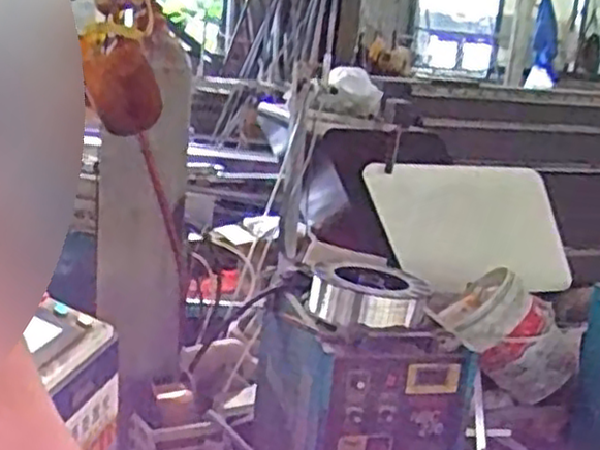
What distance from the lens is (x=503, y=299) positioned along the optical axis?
2.48 m

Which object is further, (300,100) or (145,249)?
(300,100)

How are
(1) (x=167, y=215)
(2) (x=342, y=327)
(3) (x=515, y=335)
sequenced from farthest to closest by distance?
(3) (x=515, y=335) → (1) (x=167, y=215) → (2) (x=342, y=327)

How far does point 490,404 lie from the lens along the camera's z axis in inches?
103.51

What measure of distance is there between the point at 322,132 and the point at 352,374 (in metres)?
1.24

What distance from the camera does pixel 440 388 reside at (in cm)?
181.1

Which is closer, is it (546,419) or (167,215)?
(167,215)

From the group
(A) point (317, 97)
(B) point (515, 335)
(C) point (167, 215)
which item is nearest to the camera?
(C) point (167, 215)

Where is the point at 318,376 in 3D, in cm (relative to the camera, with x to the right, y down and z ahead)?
(4.3, 34.8, 180.7)

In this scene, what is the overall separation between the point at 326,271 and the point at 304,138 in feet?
3.10

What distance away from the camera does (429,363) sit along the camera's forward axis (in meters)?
1.80

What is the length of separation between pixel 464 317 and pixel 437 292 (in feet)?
1.36

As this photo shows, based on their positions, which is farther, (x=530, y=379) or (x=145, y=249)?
(x=530, y=379)

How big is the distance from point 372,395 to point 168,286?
663 millimetres

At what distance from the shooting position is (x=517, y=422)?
8.383 feet

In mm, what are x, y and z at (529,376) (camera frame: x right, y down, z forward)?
(736, 486, 2545)

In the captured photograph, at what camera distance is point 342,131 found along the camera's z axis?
270.2 cm

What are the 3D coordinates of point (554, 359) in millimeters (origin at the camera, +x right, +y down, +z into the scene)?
(793, 421, 2479)

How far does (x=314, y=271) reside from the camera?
1936 mm

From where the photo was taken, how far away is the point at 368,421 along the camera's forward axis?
1.78 m

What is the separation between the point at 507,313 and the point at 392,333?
82.0 cm

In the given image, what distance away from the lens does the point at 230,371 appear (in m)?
2.56

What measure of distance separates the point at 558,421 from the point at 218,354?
43.02 inches
